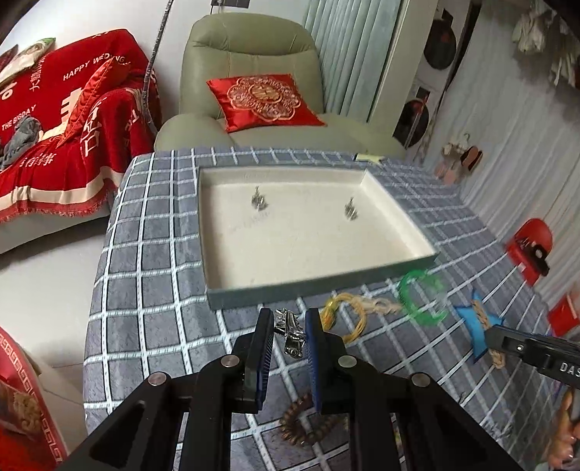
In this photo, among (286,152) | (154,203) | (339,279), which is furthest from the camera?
(286,152)

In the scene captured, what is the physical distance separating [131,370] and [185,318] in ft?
0.236

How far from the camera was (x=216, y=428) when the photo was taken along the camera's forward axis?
0.137 feet

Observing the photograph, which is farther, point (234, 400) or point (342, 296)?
point (342, 296)

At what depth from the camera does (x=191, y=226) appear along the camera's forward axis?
277mm

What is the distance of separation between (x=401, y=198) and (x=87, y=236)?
1.272 m

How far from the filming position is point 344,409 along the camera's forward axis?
0.058m

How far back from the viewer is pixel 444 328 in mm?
231

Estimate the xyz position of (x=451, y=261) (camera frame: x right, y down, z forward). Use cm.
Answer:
(26.5, 3.8, 32.8)

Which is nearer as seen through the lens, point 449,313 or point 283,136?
point 449,313

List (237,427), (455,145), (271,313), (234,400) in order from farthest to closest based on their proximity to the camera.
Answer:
(455,145)
(237,427)
(271,313)
(234,400)

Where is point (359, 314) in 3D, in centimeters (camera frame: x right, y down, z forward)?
(7.1, 8.0, 22.7)

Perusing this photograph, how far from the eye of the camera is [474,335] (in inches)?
8.97

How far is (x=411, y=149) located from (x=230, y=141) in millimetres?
1968

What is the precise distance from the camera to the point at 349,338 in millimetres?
204

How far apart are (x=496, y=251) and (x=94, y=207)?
46.50 inches

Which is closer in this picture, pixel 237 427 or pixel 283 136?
pixel 237 427

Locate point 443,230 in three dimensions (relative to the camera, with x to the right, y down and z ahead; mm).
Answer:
(292, -15, 390)

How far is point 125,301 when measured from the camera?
0.609ft

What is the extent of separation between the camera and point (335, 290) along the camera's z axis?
9.69 inches

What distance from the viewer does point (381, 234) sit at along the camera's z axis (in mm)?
330

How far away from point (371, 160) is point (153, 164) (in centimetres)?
48.1

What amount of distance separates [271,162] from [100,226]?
3.352 ft
